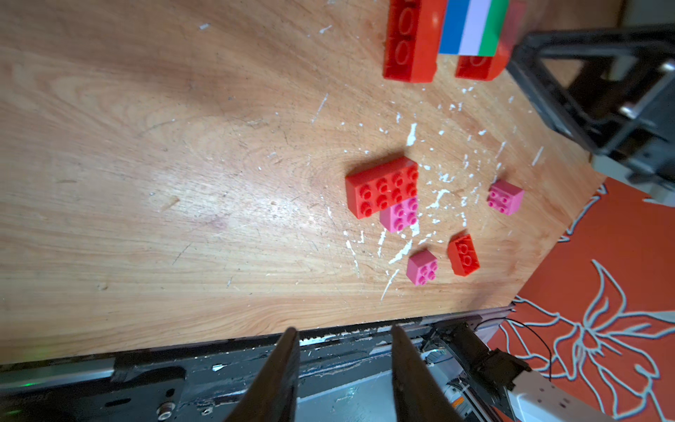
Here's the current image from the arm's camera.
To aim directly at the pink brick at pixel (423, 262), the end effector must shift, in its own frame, down.
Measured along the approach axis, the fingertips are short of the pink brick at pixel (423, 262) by 17 cm.
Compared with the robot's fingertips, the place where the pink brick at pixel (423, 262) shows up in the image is higher.
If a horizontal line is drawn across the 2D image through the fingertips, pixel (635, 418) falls below it.
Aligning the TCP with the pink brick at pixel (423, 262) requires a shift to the right.
